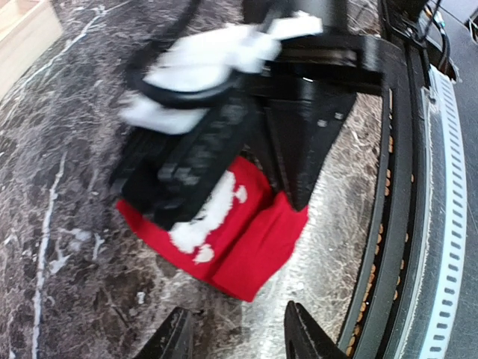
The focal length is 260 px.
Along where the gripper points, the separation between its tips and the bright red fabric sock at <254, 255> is 5.2 centimetres.
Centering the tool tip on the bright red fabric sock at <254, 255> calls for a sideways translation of 1.0 centimetres right.
